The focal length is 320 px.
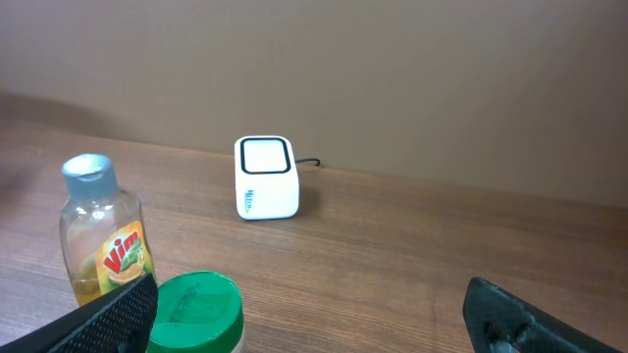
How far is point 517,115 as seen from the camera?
534 millimetres

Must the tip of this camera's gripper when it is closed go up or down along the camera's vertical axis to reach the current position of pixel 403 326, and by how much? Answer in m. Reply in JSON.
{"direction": "down", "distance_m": 0.112}

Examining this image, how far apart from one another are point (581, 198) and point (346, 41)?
50.6cm

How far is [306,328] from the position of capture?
30.0cm

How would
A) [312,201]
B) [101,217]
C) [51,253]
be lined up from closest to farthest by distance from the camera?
[101,217]
[51,253]
[312,201]

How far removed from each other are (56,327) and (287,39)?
566mm

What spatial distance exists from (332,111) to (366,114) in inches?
2.51

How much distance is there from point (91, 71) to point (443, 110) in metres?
0.71

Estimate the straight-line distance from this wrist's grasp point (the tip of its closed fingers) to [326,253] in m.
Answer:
0.31

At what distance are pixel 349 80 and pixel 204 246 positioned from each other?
1.208ft

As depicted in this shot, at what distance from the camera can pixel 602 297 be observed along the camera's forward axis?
359mm

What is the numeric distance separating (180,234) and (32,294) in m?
0.15

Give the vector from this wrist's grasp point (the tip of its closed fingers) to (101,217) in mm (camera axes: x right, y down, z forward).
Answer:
(-152, -4, 134)

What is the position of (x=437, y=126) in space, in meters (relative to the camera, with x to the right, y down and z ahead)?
(0.226, -0.087, 0.569)

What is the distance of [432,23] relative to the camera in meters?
0.50

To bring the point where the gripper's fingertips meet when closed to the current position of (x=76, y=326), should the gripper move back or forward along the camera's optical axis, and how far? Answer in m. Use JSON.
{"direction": "back", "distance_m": 0.031}

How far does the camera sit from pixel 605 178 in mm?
547

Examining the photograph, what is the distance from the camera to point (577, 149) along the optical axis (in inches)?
21.14

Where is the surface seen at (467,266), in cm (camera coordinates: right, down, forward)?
(19.5, 11.3, 39.4)

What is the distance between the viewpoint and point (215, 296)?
0.732 feet

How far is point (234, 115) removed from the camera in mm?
642

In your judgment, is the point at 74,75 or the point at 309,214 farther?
the point at 74,75

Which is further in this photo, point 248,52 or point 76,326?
point 248,52

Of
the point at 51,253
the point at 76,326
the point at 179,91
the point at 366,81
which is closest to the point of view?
the point at 76,326

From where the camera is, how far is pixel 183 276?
239 mm

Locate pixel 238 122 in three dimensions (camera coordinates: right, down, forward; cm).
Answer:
(-14.6, -10.8, 64.6)

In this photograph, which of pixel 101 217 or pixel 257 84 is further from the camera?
pixel 257 84
